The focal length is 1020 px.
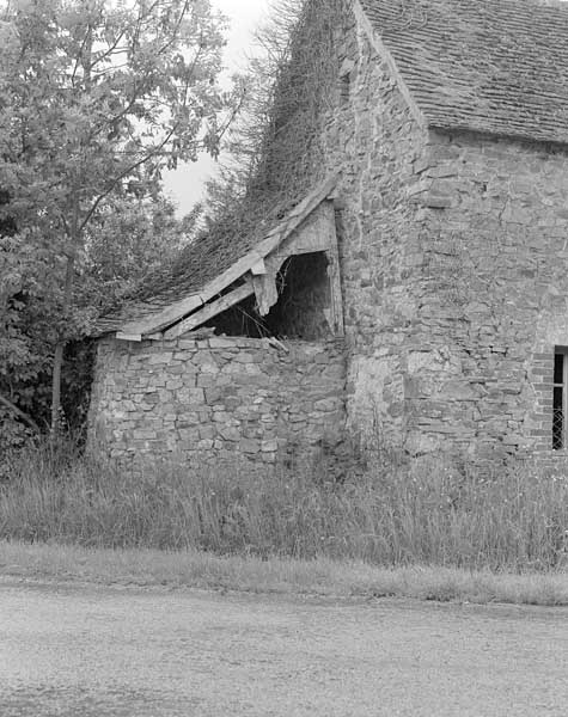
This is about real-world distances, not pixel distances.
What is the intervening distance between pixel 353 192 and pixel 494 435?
4501 mm

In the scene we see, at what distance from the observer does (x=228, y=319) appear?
666 inches

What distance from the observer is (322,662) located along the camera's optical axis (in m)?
6.62

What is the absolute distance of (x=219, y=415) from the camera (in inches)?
594

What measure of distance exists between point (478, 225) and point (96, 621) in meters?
8.50

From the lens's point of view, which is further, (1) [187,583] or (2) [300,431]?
(2) [300,431]

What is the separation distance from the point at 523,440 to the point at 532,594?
5.55 m

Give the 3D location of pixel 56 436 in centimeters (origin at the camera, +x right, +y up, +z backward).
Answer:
(-345, -119, -1547)

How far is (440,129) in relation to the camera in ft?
45.1

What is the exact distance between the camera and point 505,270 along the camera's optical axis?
14.2 metres

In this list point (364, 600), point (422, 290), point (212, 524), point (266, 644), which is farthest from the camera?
point (422, 290)

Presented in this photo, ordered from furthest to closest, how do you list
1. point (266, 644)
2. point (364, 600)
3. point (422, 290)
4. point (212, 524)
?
point (422, 290)
point (212, 524)
point (364, 600)
point (266, 644)

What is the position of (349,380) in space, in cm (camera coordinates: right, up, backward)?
(102, -34, -1583)

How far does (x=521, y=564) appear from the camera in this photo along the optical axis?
10148mm

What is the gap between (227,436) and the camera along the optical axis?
49.6 ft

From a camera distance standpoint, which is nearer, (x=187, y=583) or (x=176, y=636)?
(x=176, y=636)

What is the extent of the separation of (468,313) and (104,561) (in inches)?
247

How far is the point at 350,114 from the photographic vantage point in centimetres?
1605

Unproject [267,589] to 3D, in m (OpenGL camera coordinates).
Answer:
(-0.15, -2.10, -9.26)

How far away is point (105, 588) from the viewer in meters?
9.38

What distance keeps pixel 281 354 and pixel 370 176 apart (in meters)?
3.02

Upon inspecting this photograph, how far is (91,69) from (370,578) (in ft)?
33.0

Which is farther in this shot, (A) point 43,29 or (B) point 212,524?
(A) point 43,29
